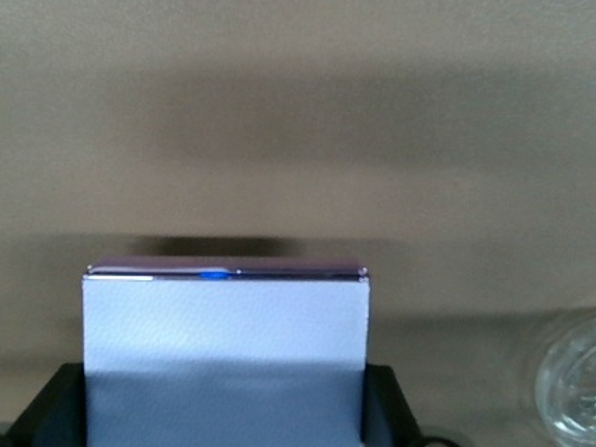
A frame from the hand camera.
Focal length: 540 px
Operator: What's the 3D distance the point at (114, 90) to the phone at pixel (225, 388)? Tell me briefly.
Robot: Close to 9.0 cm.
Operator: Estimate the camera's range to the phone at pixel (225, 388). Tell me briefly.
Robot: 14.4 cm from the camera.
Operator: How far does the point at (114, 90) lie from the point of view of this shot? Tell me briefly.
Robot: Close to 15.3 cm.
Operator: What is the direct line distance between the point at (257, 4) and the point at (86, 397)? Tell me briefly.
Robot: Close to 11.7 cm.
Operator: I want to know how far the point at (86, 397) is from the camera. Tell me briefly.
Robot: The camera is 14.3 cm from the point at (86, 397).
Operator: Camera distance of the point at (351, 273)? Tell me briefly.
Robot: The point at (351, 273) sits about 14.4 cm away.
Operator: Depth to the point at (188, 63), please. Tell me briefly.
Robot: I'd estimate 15.3 cm.
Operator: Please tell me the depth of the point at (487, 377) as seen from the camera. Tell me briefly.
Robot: That's 20.2 cm.
